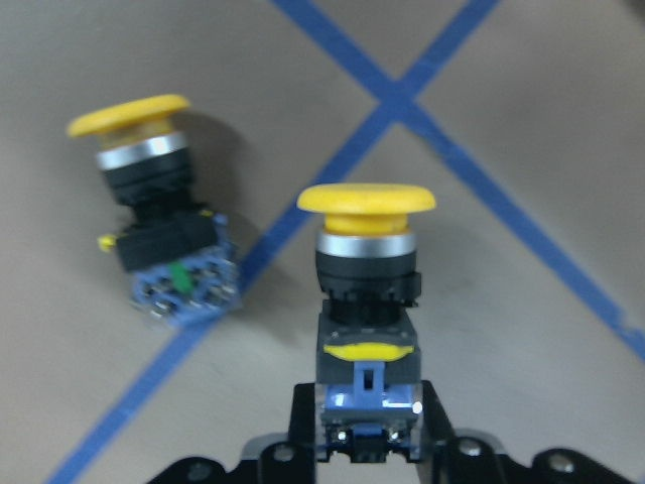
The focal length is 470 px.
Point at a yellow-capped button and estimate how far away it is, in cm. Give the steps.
Pixel: (357, 209)
Edge pixels: (306, 209), (427, 209)
Size in pixels = 427 − 306 = 121 px
True size ≈ 3.4 cm
Distance = focal length × true size ÷ size in pixels = 470 × 3.4 ÷ 121 = 13.2 cm
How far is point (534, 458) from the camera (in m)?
0.11
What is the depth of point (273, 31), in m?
0.19
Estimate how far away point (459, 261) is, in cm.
22.2
